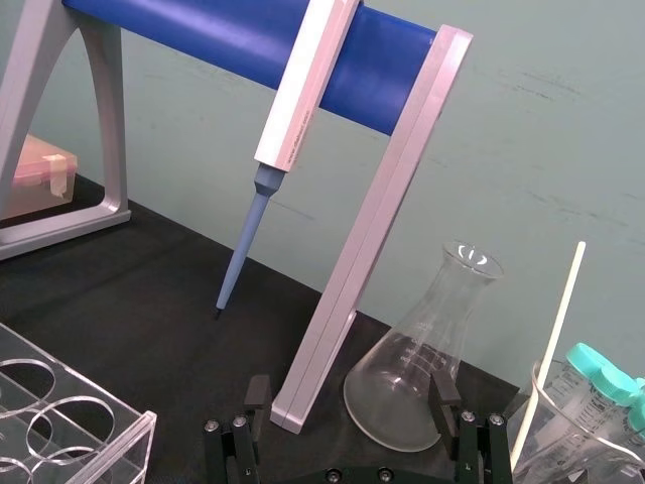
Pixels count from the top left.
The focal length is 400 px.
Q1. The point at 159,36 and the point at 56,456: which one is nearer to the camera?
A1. When the point at 159,36 and the point at 56,456 are compared by distance to the camera, the closer is the point at 56,456.

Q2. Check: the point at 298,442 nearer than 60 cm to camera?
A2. Yes

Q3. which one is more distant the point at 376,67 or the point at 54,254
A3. Of the point at 376,67 and the point at 54,254, the more remote from the camera is the point at 54,254.

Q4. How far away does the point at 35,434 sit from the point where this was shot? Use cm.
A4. From the viewpoint of this photo, the point at 35,434 is 21.6 cm away.

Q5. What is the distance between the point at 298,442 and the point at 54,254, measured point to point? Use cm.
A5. Measured in 3D, the distance from the point at 298,442 to the point at 54,254 is 27.4 cm.

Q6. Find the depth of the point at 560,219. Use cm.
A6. The estimated depth of the point at 560,219 from the camera is 57.2 cm.

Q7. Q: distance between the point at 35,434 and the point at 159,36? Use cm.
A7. The straight-line distance between the point at 35,434 and the point at 159,36 is 25.6 cm.

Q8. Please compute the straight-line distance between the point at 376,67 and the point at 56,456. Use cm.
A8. distance from the point at 376,67 to the point at 56,456 is roughly 28.4 cm

